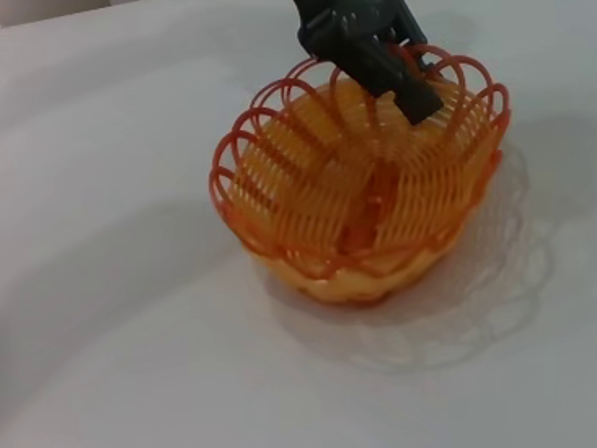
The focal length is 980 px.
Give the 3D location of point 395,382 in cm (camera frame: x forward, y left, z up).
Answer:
(36.9, -3.6, -5.9)

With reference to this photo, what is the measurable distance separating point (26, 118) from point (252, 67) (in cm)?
14.0

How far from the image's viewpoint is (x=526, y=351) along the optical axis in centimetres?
37.2

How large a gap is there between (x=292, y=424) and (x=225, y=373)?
0.131 feet

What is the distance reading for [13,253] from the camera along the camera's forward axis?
482 millimetres

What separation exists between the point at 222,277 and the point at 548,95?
222mm

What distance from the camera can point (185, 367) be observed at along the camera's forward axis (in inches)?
15.52

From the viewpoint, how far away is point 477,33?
2.053ft

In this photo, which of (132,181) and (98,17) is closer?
(132,181)

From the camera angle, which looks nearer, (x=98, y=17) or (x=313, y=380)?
(x=313, y=380)

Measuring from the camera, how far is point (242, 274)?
440 millimetres

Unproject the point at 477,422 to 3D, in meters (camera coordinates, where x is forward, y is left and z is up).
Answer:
(0.346, -0.062, -0.069)

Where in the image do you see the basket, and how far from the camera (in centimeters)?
(356, 188), 44.9 centimeters

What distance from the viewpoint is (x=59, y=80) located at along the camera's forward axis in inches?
25.58

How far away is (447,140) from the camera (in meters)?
0.448

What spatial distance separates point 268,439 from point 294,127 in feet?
0.556

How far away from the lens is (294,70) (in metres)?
0.602

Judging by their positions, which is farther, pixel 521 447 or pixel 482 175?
pixel 482 175
